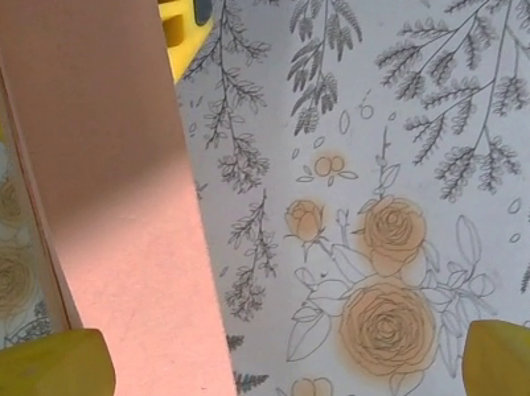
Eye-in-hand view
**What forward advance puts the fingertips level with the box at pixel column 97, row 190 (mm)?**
Approx. 37 millimeters

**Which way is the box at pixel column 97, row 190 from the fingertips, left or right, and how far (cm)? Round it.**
4 centimeters to the left

